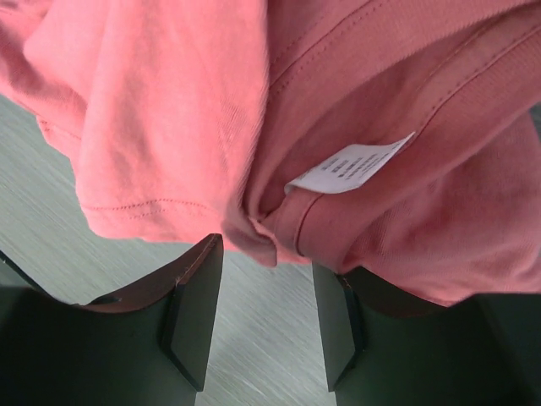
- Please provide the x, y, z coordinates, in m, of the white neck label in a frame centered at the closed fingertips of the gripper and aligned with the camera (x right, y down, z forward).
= 0.025, -0.027, -0.047
